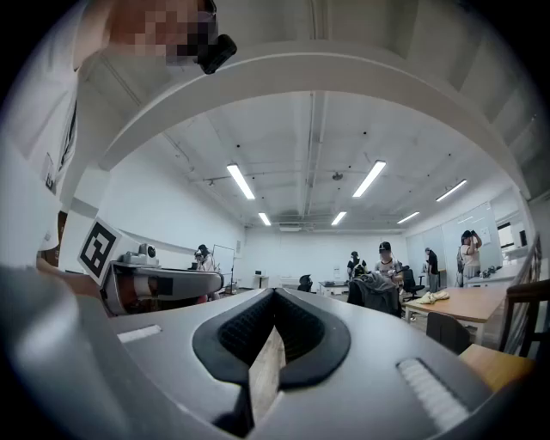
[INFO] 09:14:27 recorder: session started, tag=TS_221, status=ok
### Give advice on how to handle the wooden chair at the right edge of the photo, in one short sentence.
Hold the chair firmly by its solid wooden frame and lift it rather than dragging it.

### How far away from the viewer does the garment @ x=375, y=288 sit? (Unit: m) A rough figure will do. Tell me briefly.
Maybe 0.6 metres.

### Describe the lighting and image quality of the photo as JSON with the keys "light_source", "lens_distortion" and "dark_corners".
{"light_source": "ceiling strip lights", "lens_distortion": "strong fisheye", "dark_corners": true}

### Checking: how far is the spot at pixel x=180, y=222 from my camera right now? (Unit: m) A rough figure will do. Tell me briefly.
Around 2.7 metres.

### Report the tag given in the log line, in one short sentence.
The tag in the log line is TS_221.

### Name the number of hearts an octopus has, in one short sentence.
An octopus has three hearts.

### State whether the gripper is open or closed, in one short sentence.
The gripper's fingers are nearly closed, with their tips together or almost touching.

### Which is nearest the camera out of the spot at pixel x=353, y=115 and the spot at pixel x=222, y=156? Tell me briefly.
That's the spot at pixel x=353, y=115.

